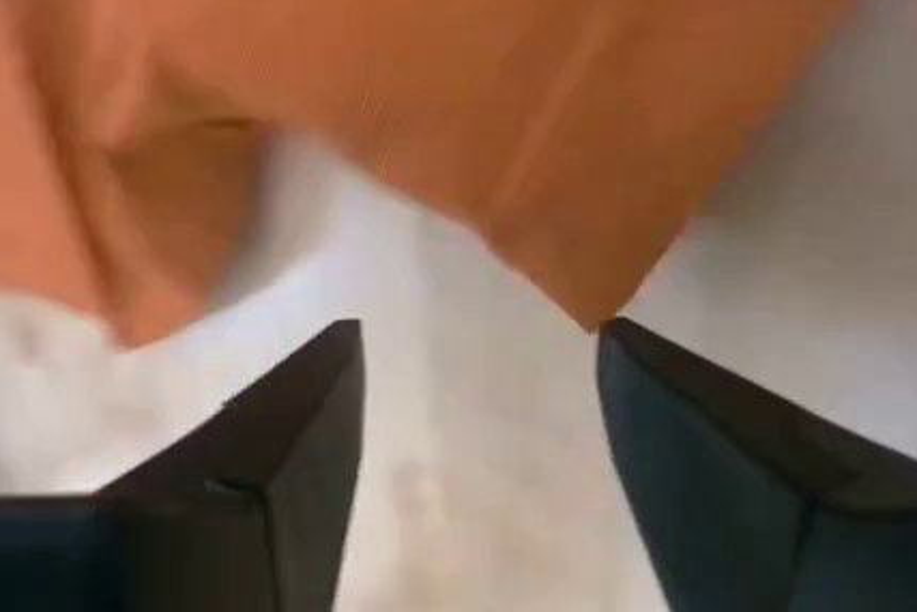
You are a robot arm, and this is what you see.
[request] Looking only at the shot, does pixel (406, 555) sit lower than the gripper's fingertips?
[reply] Yes.
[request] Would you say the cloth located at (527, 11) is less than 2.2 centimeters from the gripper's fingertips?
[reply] No.
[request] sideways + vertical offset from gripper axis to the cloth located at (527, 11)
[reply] Right 0.8 centimeters, up 4.9 centimeters.
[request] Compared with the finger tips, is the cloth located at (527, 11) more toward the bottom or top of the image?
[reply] Top.
